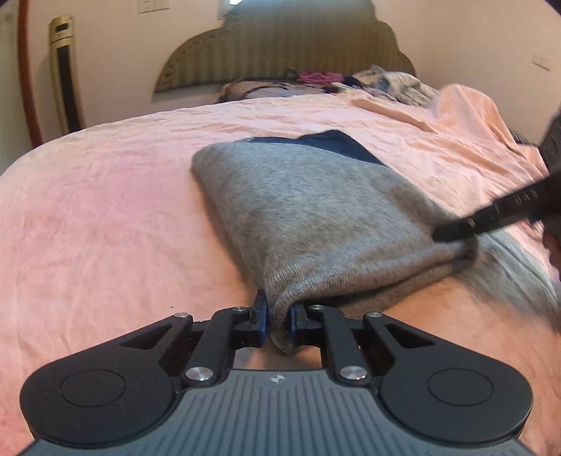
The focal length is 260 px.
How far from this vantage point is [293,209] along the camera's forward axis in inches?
6.76

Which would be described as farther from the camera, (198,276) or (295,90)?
(295,90)

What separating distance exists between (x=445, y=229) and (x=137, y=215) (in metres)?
0.277

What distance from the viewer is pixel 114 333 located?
135 millimetres

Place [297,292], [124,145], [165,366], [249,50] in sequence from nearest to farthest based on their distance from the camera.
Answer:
[165,366], [297,292], [124,145], [249,50]

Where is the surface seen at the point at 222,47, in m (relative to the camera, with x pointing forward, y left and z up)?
(1.141, 0.294, 0.996)

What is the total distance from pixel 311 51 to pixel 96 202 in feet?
5.278

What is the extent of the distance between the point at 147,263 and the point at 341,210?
15.1cm

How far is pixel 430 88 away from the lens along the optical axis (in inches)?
44.46

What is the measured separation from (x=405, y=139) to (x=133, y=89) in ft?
4.305

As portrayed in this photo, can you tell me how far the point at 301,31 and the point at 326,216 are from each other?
5.294 feet

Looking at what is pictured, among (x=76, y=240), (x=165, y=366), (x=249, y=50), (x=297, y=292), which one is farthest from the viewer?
(x=249, y=50)

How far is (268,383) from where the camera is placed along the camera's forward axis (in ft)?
0.185

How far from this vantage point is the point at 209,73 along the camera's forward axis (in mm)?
1204

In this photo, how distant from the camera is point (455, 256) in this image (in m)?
0.167

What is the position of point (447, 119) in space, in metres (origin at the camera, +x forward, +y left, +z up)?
(0.597, -0.503, 0.332)

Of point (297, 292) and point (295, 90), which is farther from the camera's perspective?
point (295, 90)

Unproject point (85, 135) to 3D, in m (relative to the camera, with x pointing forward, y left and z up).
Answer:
(0.469, 0.452, 0.229)

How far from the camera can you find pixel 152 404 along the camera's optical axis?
0.045m

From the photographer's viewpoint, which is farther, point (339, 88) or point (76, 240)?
point (339, 88)

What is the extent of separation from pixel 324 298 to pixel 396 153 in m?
0.314

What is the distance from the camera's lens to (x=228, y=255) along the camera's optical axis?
0.646 feet

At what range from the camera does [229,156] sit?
24.2 centimetres
